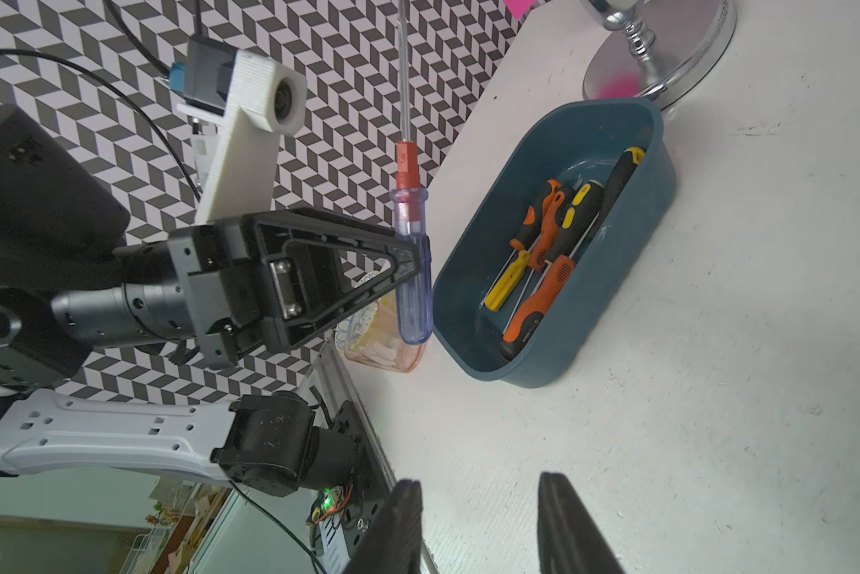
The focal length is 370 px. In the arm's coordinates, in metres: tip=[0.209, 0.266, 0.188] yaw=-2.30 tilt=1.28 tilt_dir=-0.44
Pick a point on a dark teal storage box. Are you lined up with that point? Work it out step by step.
Dark teal storage box: pixel (573, 146)
Going straight down, the gripper lands at: (699, 554)
Gap right in the picture ≈ 0.013 m, after correcting for the viewing angle (in raw pixels, the point is left of the landing spot)
Gap up in the picture ≈ 0.311 m
Picture right, in the arm's axes = (cos(yaw), sin(yaw)) = (cos(-2.30), sin(-2.30)) = (-0.666, -0.746)
Picture up, in the arm's axes = (-sin(yaw), cos(yaw)) = (0.746, -0.666)
Move = gap right × picture right + gap up × picture up = 0.013 × (-0.666, -0.746) + 0.311 × (0.746, -0.666) = (0.223, -0.217) m
Target = tip + move = (0.209, 0.266) + (0.223, -0.217) = (0.432, 0.049) m
Distance to move = √(0.223² + (-0.217)²) = 0.311 m
Lined up (within 0.02 m)? 0.311 ≥ 0.02, so no
